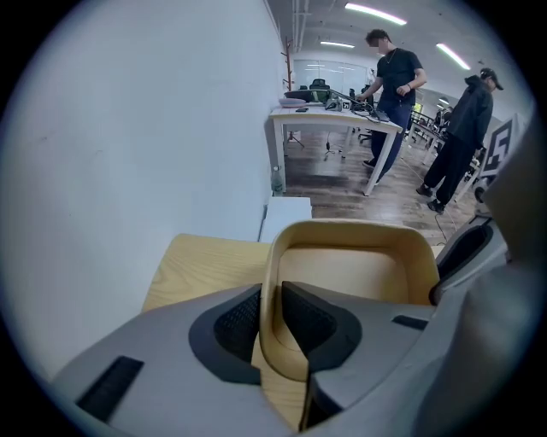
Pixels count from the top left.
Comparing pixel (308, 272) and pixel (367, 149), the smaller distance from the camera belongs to pixel (308, 272).
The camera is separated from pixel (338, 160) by 175.4 centimeters.
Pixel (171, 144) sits 17.6 centimeters from the camera.
